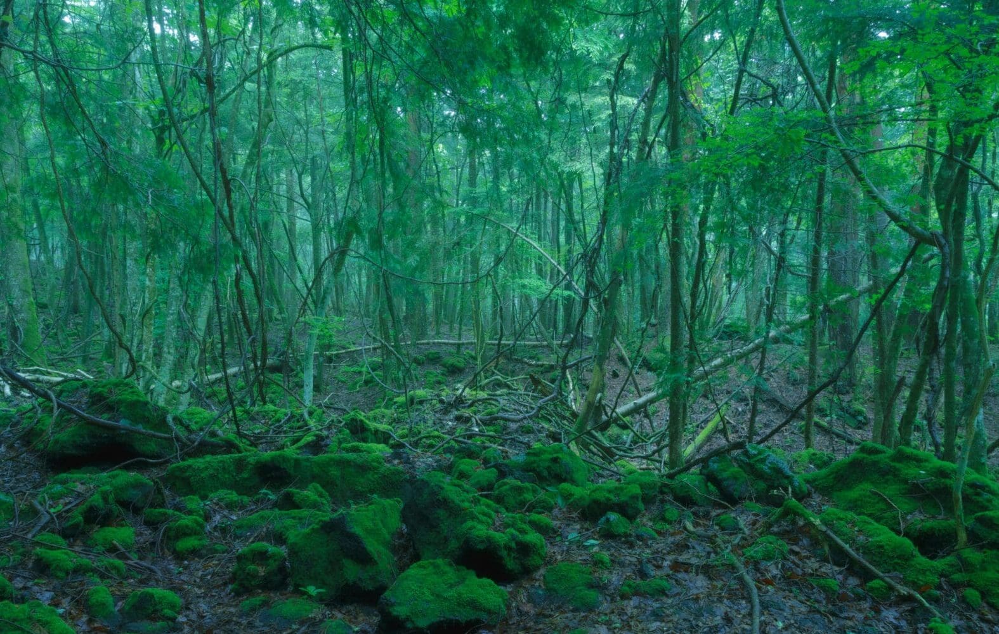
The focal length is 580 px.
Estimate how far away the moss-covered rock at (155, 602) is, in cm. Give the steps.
Edge pixels: (122, 605), (181, 607)
Real span ≈ 36.8 cm
Apparent span = √((181 − 122)² + (607 − 605)²) = 59 px
Distance from the camera = focal length × real span ÷ apparent span = 580 × 36.8 ÷ 59 = 361.8 cm
